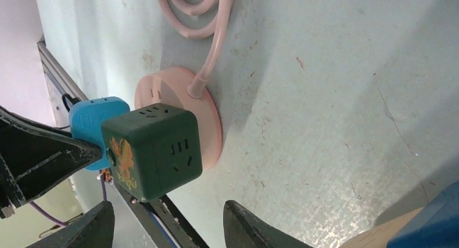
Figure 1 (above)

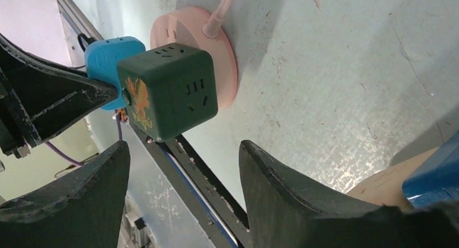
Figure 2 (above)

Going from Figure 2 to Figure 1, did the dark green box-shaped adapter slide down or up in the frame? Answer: down
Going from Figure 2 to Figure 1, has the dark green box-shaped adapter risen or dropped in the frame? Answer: dropped
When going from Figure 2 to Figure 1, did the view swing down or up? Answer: up
